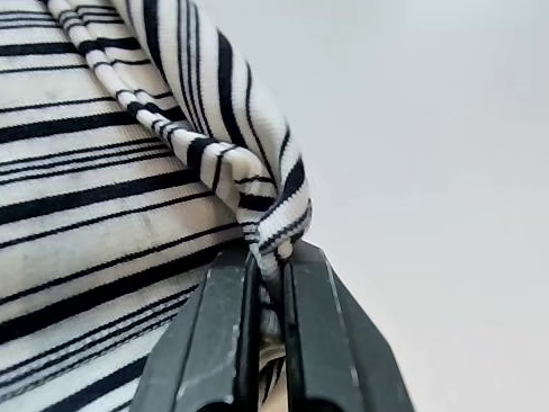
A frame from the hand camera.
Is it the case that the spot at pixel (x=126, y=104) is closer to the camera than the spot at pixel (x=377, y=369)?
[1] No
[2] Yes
1
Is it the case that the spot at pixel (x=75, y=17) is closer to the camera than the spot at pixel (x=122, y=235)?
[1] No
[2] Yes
1
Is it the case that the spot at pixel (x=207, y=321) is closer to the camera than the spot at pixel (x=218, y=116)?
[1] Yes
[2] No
1
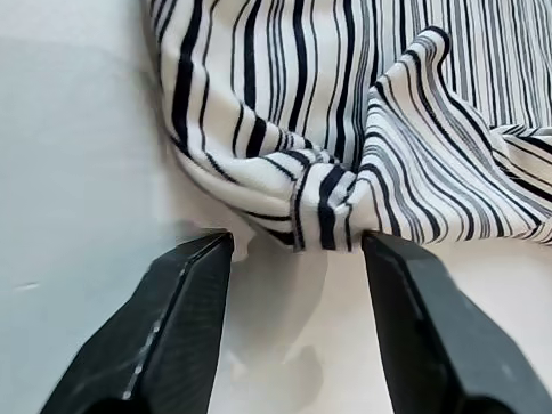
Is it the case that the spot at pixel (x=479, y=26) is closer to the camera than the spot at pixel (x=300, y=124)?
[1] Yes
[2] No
2
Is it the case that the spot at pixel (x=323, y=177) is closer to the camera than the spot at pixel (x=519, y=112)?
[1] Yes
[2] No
1
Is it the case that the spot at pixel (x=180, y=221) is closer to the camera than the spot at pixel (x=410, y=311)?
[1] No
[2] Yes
1
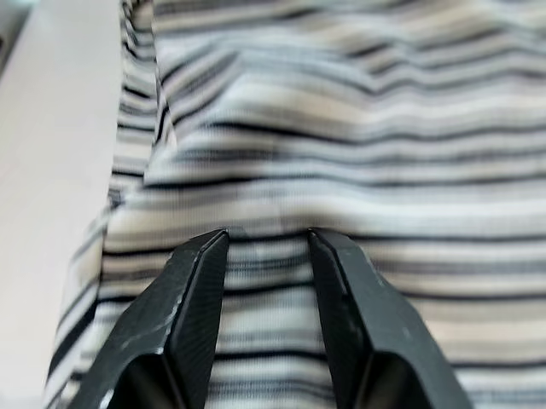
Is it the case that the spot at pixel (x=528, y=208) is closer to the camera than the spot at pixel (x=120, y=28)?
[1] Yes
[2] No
1
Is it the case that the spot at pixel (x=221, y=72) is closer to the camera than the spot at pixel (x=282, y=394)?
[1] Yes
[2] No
2
